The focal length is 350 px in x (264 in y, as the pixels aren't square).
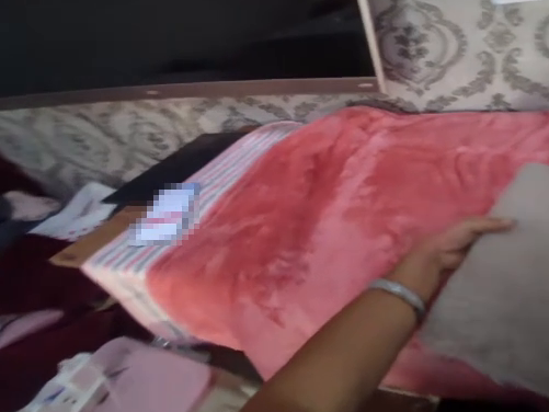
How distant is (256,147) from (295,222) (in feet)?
1.245

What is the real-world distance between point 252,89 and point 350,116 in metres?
0.248

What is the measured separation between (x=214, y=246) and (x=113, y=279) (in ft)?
0.607

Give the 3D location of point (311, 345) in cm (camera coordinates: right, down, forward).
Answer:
(3.9, 15.2, 35.5)

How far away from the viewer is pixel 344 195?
587 millimetres

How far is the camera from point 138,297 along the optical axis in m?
0.761

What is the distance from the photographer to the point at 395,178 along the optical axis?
57.1cm

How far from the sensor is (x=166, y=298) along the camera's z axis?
0.619 m

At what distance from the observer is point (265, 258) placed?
0.529 meters

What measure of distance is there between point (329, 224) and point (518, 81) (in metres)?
0.545

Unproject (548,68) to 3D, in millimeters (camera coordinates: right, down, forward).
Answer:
(531, -341, 523)

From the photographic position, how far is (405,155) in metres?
0.613

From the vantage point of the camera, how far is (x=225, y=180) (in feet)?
2.545

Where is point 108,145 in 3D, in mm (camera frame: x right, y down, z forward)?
(-549, -293, 1432)

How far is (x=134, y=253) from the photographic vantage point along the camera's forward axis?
2.255ft

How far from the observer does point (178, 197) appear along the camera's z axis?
0.791 meters
